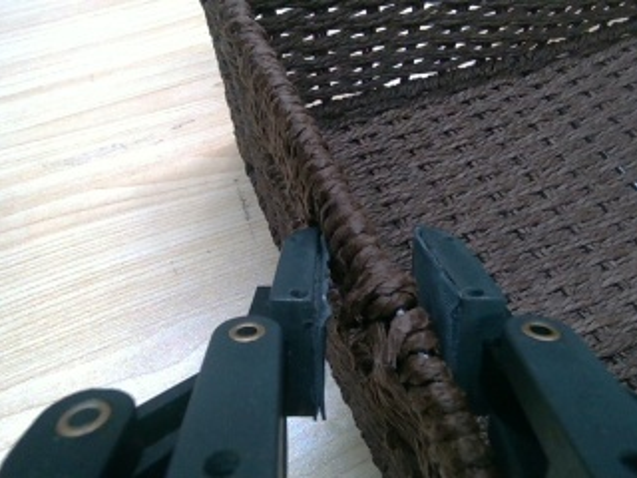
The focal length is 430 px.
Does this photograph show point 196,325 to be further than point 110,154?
No

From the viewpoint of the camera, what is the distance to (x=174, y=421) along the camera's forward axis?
68 mm

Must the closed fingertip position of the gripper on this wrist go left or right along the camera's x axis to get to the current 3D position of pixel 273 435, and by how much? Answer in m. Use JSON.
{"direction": "left", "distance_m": 0.017}

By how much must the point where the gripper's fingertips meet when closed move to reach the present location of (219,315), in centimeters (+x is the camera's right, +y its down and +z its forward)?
(-5.7, 2.8, 9.0)

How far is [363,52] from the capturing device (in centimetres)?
23.2

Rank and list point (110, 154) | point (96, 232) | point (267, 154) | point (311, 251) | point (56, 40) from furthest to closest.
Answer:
1. point (56, 40)
2. point (110, 154)
3. point (96, 232)
4. point (267, 154)
5. point (311, 251)

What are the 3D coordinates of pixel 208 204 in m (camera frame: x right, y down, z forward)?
(-0.060, -0.019, 0.237)

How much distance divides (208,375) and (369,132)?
0.678ft

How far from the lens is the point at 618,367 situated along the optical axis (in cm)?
17.8

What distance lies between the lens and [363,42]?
0.748ft

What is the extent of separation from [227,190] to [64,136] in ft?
0.375

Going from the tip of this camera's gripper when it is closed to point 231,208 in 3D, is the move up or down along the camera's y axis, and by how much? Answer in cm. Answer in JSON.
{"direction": "up", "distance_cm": 2.4}

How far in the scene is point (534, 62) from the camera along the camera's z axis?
27.6cm

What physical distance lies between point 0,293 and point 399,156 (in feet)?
0.705

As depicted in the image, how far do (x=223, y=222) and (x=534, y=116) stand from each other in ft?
0.628

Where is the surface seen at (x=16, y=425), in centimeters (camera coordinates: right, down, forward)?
(-12.7, 7.8, 18.2)

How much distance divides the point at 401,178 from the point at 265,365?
0.599 ft

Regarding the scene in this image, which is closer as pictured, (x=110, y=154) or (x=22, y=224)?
(x=22, y=224)

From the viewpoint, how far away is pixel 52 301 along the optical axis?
210mm

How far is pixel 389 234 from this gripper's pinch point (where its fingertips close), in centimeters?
10.3

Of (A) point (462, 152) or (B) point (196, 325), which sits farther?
(A) point (462, 152)

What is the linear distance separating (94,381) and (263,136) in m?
0.130

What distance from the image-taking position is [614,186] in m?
0.229

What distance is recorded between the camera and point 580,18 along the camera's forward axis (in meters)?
0.270

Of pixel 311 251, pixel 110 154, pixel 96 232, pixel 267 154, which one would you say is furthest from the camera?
pixel 110 154

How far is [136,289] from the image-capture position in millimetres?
212

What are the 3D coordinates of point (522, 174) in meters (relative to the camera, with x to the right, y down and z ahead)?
(0.111, -0.035, 0.233)
